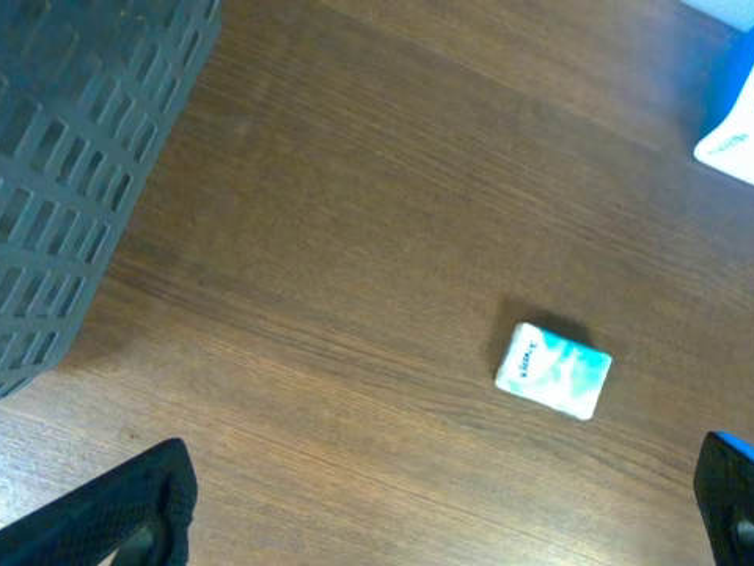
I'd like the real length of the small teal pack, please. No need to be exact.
7 cm
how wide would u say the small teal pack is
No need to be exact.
5 cm
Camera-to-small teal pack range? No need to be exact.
38 cm
